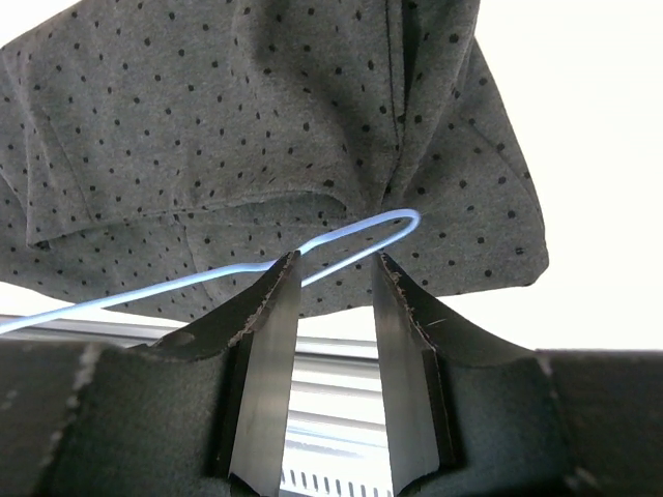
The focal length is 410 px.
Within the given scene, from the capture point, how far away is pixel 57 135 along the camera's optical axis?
0.290 metres

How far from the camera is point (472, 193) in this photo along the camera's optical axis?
8.55 inches

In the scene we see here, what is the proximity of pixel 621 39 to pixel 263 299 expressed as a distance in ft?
0.690

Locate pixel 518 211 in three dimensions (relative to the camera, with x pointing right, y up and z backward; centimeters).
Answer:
(9.6, 2.0, -21.9)

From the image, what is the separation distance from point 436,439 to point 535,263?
0.183 metres

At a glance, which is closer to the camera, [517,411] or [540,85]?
[517,411]

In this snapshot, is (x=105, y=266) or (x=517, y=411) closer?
(x=517, y=411)

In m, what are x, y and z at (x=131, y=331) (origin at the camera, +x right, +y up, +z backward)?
(-0.200, -0.080, -0.408)

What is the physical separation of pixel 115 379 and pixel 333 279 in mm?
242

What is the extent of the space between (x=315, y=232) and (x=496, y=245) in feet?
0.336

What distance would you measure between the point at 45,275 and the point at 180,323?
131 mm

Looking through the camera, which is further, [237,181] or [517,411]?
[237,181]

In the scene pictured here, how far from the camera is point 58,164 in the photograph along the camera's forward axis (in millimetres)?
296

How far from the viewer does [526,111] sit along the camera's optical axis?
0.217 metres

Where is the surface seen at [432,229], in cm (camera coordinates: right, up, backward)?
(5.4, 1.1, -23.3)

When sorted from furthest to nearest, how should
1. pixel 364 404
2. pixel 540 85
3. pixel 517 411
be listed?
pixel 364 404 → pixel 540 85 → pixel 517 411

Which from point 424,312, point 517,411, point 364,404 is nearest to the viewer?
point 517,411

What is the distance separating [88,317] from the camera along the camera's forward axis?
42.4 cm

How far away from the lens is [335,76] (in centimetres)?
21.7

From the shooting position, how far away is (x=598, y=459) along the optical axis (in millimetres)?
35

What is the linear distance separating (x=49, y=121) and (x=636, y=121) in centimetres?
35.9

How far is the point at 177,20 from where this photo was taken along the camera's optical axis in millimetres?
241

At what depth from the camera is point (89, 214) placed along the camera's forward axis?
304 millimetres
